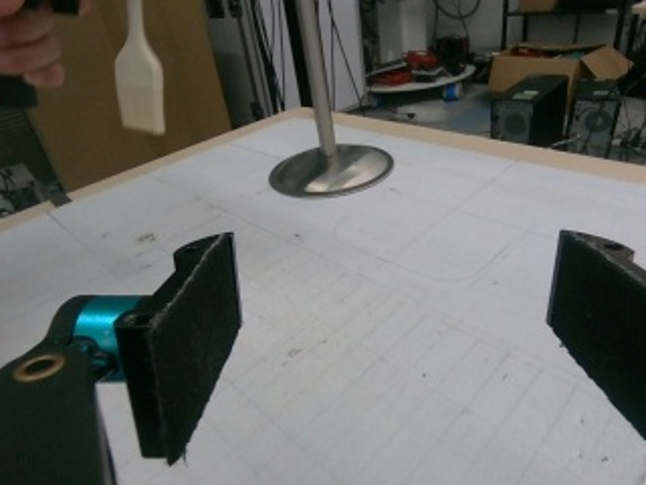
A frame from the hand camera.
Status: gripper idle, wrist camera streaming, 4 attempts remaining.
I'd like the distance from the camera to the gridded sheet near (406, 334). Give it in millimetres. Reply in plain English. -> Estimated at 281 mm.
Estimate the real-world distance between point (618, 380) and the gridded sheet near (406, 334). Give it in millimetres. Reply in plain English. -> Straight line: 207 mm.
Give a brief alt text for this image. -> Open gripper facing a round metal base
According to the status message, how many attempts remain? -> 4 attempts
Which is nearer to the camera, would you say: point (469, 124) or point (537, 336)? Reply in plain English. -> Point (537, 336) is nearer the lens.
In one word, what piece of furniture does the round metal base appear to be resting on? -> Table
Please identify which of point (73, 199) and point (618, 380) is nearest the camera. Reply in plain English. -> Point (618, 380) sits closer.
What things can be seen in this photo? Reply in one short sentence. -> A metal stand with a round base, a pale brush-like utensil, part of a hand, black gripper jaws, a cardboard box and black computer-like cases are in view.
